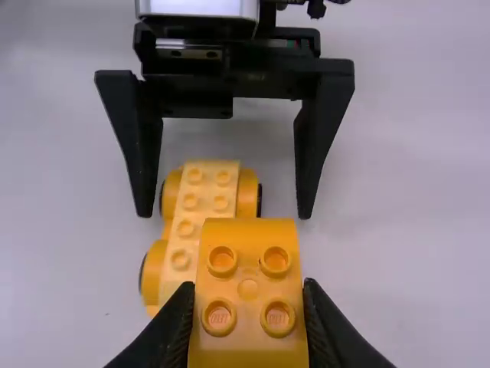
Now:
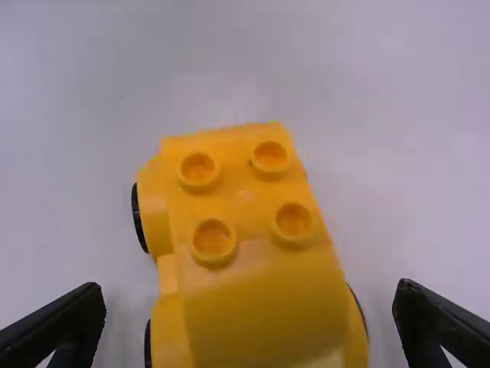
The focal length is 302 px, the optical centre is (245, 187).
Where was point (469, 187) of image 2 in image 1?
[421, 226]
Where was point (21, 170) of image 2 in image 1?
[127, 176]
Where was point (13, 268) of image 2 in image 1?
[120, 234]
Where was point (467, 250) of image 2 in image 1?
[406, 268]
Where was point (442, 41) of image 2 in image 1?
[432, 113]
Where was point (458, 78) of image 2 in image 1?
[437, 144]
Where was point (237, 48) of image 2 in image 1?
[274, 106]
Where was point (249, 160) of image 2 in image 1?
moved
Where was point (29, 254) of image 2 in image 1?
[129, 227]
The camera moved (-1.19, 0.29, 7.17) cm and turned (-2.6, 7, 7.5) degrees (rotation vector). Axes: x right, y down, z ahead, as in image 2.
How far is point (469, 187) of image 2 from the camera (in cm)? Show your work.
Match in image 1: (421, 226)
Lens distortion: small
With the camera's turn undone = (421, 226) rotated by (2.6, -7, -7.5) degrees = (377, 191)
Parallax in x = 377 - 469 = -92 px
Pixels from centre = 377 - 245 = 132 px
Depth = (focal length * move right - pixels from centre * move ahead) / parallax = (302 * (-1.19) - 132 * 7.17) / (-92) = (-359.38 - 946.44) / (-92) = -1305.82 / (-92) = 14.2 cm
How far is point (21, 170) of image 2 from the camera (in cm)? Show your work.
Match in image 1: (127, 176)
Lens distortion: small
With the camera's turn undone = (127, 176) rotated by (2.6, -7, -7.5) degrees = (81, 180)
Parallax in x = 81 - 21 = 60 px
Pixels from centre = 81 - 245 = -164 px
Depth = (focal length * move right - pixels from centre * move ahead) / parallax = (302 * (-1.19) - (-164) * 7.17) / 60 = (-359.38 - (-1175.88)) / 60 = 816.5 / 60 = 13.6 cm
